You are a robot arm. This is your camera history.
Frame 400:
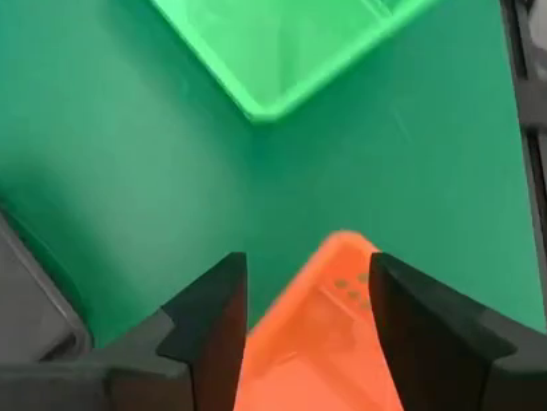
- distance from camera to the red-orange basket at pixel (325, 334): 20.8 centimetres
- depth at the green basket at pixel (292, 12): 22.5 centimetres
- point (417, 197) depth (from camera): 22.3 centimetres
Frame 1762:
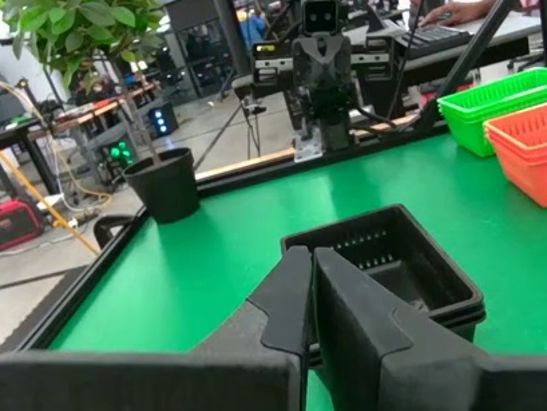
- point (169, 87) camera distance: 479.1 centimetres
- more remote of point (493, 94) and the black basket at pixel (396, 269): point (493, 94)
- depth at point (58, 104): 449.2 centimetres
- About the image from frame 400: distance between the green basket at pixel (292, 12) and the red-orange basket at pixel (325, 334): 16.4 centimetres
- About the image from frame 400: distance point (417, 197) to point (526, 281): 7.2 centimetres
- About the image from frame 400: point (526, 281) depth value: 22.6 centimetres
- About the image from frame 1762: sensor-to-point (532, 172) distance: 41.4 centimetres
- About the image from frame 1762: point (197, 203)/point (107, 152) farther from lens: point (107, 152)
